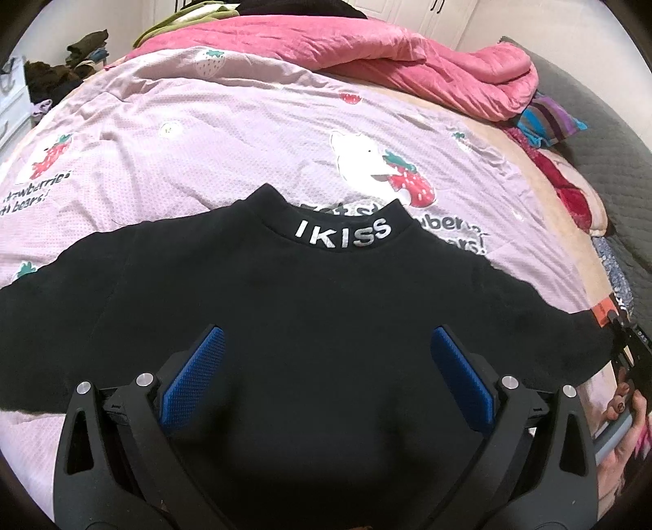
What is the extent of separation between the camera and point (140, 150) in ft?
0.727

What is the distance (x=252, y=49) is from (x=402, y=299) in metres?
0.562

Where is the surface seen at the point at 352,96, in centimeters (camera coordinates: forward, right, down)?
(43.4, 5.5, -33.3)

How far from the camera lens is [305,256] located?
20.7cm

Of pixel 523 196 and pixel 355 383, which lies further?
pixel 523 196

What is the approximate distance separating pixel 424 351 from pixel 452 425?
0.069m

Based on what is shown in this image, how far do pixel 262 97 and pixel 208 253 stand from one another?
0.314m

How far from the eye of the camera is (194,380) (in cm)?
8.0

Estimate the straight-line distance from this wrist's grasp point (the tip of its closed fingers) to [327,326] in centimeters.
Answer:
4.6

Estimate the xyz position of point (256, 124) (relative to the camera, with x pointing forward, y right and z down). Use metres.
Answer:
(0.302, -0.096, -0.185)

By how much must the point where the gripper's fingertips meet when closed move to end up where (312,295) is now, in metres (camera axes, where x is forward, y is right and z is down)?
(0.057, -0.010, -0.008)

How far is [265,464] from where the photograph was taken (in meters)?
0.112

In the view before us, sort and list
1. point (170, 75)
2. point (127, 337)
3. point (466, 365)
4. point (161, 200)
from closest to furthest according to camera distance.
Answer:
point (466, 365), point (127, 337), point (161, 200), point (170, 75)

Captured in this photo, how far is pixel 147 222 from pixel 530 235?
1.801 feet

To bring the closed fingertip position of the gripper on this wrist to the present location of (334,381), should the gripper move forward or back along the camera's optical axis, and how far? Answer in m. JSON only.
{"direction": "forward", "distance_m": 0.022}

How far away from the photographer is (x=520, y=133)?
779 mm

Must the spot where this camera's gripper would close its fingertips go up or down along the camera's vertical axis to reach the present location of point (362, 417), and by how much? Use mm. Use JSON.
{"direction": "down", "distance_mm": 70}

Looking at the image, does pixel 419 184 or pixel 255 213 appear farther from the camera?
pixel 419 184

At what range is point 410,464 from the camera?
5.04 inches

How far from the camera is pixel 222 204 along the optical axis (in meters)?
0.221

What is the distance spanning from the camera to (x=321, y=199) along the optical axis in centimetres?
25.8

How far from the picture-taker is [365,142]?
0.344 m

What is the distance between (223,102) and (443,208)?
13.97 inches

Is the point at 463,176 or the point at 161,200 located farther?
the point at 463,176

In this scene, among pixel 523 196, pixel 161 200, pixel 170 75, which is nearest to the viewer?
pixel 161 200

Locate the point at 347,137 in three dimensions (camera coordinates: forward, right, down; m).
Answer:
(0.339, 0.032, -0.179)

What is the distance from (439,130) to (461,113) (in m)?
0.430
